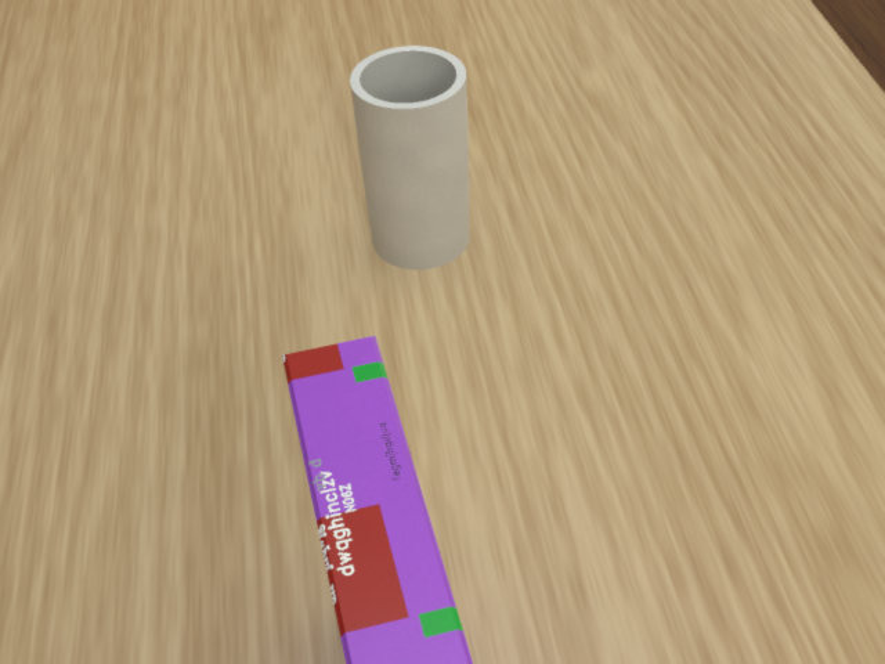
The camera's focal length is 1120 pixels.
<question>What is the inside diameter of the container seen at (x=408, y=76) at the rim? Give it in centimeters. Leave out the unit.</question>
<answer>3</answer>
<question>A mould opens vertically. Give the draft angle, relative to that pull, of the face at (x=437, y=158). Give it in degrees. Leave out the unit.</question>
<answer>1</answer>
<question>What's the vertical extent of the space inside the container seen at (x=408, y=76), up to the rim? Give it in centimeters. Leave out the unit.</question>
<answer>5</answer>
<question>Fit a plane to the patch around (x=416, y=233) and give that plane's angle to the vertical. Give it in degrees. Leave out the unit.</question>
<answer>1</answer>
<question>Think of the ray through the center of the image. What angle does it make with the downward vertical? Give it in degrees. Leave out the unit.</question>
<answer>46</answer>
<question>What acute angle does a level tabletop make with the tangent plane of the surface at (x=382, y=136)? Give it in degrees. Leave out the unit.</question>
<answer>90</answer>
